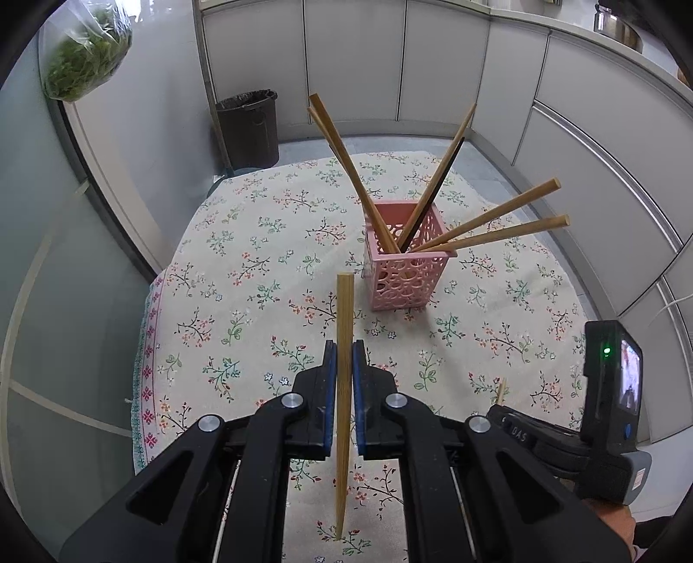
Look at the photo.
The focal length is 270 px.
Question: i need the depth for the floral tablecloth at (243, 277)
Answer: 33.1 cm.

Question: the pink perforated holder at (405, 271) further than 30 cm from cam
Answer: No.

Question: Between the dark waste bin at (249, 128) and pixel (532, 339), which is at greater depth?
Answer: The dark waste bin at (249, 128).

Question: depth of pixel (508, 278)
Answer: 32.4 cm.

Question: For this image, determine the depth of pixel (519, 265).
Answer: 34.0 cm.

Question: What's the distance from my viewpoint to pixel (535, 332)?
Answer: 27.8 cm.

